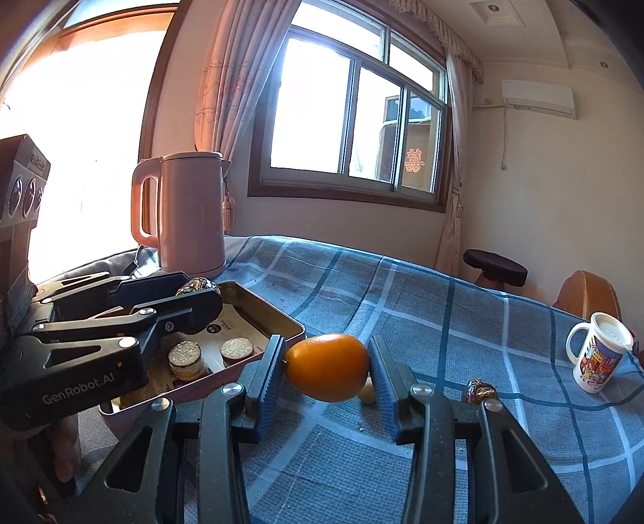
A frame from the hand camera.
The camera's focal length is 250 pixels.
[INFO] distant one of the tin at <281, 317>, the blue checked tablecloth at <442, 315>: blue checked tablecloth
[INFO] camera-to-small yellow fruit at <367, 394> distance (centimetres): 20.0
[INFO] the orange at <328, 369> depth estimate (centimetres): 10.1
